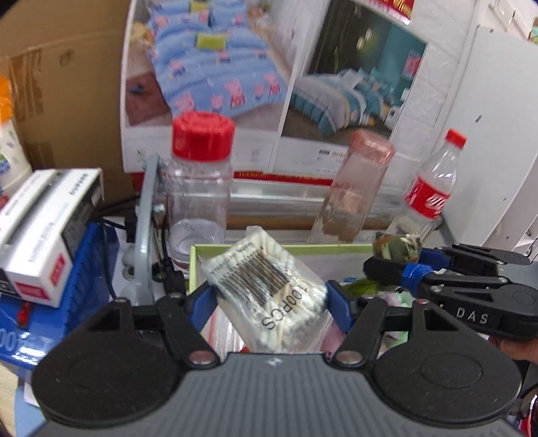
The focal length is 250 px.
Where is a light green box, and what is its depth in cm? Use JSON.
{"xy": [303, 250], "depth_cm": 25.2}
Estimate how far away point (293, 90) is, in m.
0.286
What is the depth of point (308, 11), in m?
0.217
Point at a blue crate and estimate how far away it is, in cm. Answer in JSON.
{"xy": [84, 279], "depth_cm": 17.7}
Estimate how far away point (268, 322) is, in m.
0.117
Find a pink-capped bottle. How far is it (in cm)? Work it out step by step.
Position in the image: (356, 188)
Opposite edges: (331, 182), (374, 201)
Span in pixels = sqrt((374 - 331)^2 + (201 - 182)^2) = 47 px
Actual span ≈ 5.7 cm
Depth = focal length * actual span / span in pixels = 250 * 5.7 / 47 = 30.3 cm
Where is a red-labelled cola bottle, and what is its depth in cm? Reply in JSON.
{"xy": [432, 192], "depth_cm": 29.3}
